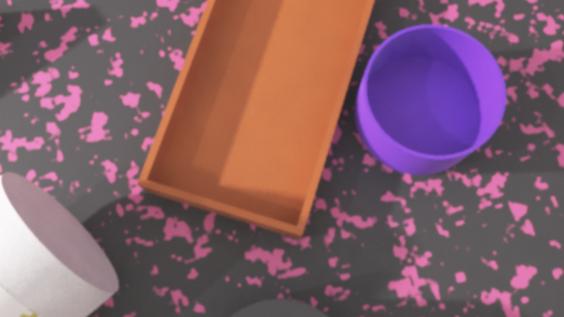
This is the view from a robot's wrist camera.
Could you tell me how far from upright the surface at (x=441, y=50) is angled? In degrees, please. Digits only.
0
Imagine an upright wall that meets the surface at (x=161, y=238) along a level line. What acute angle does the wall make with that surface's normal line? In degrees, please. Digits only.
0
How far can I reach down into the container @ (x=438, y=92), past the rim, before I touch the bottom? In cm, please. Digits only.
2.2
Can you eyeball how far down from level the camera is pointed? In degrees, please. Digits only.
75
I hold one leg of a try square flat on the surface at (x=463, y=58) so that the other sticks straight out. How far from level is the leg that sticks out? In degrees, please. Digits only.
0
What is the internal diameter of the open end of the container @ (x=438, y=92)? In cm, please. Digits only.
4.7
